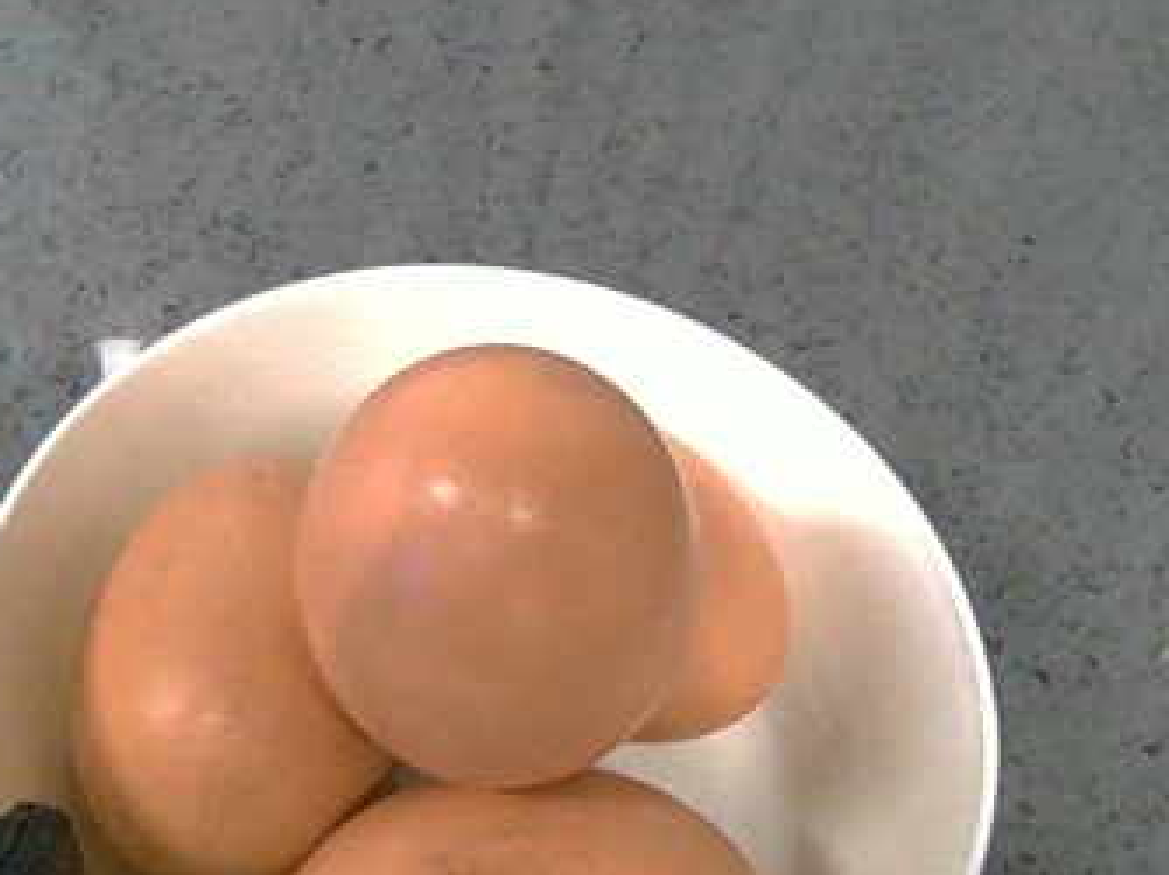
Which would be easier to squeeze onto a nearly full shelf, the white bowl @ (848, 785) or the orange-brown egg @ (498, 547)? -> the orange-brown egg
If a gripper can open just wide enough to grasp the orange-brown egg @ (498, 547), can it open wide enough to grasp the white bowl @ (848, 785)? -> no
